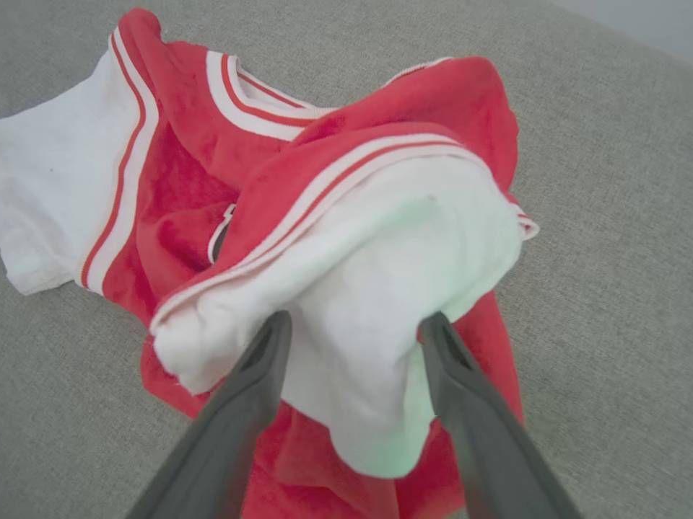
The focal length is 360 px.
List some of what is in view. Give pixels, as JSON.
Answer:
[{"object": "garment", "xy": [349, 237]}]

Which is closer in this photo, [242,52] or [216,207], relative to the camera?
[216,207]

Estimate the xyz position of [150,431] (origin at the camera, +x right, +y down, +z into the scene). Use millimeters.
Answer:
(-94, 83, 170)

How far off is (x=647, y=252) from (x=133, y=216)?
260mm

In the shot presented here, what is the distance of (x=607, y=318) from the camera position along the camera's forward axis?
0.551 ft

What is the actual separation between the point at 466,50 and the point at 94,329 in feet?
0.903

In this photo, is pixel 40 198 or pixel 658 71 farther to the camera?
pixel 658 71

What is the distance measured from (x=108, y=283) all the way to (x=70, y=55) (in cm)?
18.4

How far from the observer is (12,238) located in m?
0.188

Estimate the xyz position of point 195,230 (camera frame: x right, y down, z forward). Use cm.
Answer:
(-6.7, -1.3, 16.0)

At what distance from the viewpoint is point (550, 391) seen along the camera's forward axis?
0.523ft

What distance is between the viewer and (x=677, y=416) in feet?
0.507

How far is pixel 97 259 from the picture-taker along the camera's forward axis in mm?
173

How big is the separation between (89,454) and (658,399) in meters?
0.269

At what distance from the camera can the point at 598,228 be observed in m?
0.183

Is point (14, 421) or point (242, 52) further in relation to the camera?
point (242, 52)

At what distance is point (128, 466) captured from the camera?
6.60 inches

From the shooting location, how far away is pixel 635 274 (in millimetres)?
175
